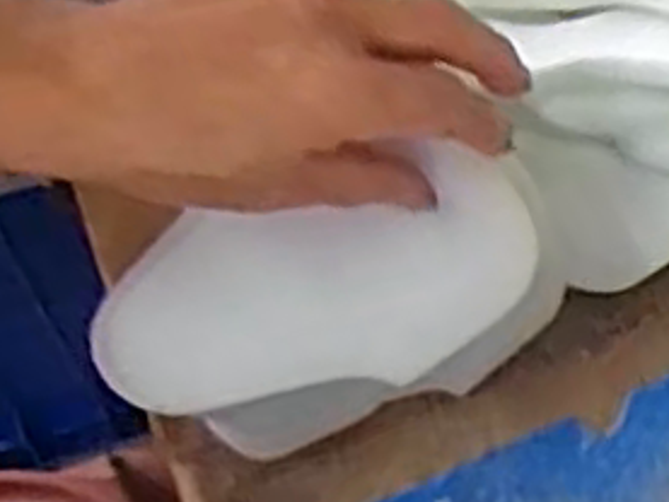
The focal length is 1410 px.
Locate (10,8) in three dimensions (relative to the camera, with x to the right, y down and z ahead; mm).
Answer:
(-96, -72, 427)

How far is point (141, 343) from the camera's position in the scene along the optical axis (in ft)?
1.565

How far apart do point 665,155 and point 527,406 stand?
0.110 metres

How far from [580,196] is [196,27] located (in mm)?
187

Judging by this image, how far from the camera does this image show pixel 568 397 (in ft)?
1.769

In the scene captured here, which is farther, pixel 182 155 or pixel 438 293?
pixel 438 293

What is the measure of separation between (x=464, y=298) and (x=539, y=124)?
10.5 centimetres

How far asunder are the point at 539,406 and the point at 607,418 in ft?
0.086

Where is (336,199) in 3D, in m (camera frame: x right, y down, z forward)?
(0.001, -0.017, 0.453)

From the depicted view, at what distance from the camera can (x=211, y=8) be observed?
0.421 m

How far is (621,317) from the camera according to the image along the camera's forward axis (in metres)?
0.555

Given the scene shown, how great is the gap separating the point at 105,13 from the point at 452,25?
4.23 inches

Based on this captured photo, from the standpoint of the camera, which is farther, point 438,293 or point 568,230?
point 568,230

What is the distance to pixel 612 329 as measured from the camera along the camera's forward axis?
55.4 centimetres

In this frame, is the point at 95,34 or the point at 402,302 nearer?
the point at 95,34

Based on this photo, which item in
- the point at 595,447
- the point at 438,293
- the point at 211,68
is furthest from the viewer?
the point at 595,447

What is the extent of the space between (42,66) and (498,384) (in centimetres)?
22.3

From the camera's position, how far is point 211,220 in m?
0.479

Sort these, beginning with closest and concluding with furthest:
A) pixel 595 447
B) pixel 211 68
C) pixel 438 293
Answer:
1. pixel 211 68
2. pixel 438 293
3. pixel 595 447

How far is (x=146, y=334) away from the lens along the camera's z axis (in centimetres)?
47.7

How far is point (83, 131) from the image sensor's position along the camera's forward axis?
1.340ft

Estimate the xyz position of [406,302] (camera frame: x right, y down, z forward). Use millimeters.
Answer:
(24, 17, 468)

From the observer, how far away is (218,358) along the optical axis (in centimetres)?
47.2
